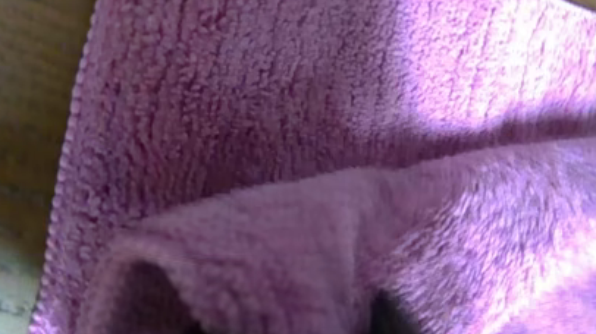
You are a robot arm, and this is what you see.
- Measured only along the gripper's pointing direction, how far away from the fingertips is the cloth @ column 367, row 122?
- Roughly 2.0in ahead of the tips.
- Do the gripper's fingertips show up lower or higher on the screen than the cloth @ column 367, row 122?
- The gripper's fingertips are lower in the camera image.
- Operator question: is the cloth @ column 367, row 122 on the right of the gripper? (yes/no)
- Yes.
